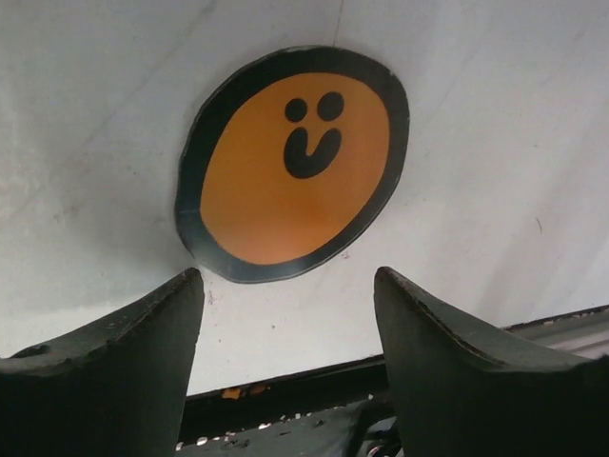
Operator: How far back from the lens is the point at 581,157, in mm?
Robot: 207 mm.
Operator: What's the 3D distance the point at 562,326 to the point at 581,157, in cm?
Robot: 16.6 cm.
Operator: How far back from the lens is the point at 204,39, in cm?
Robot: 11.0 cm.
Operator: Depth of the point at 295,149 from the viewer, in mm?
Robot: 139 mm.
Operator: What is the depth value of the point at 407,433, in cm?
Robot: 10.9 cm.
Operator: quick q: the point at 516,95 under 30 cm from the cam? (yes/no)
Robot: Yes.
